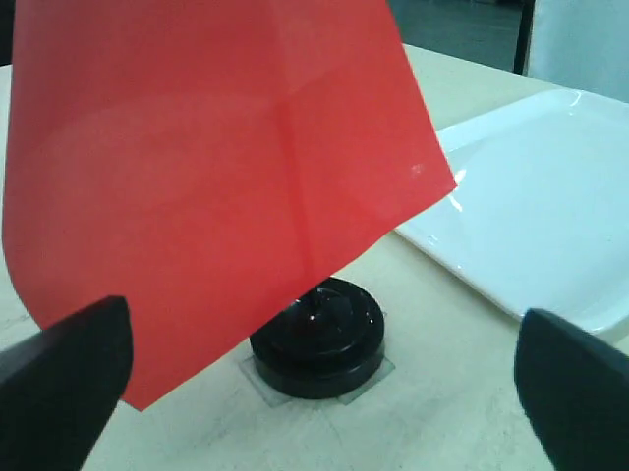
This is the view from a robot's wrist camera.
Checking: how far is the tray seen at 531,206 from the flag seen at 217,167?
a. 8.6 cm b. 25.0 cm c. 14.7 cm
Answer:
b
distance from camera to the tray seen at 531,206?
a. 32.6 cm b. 22.8 cm
Answer:
a
Quick sanity check: the flag seen at 217,167 more than 9.9 cm out from the camera?
a. No b. Yes
Answer:
b
From the camera, how far is the surface at 558,268?
a. 15.8 cm b. 47.9 cm c. 27.5 cm
Answer:
c
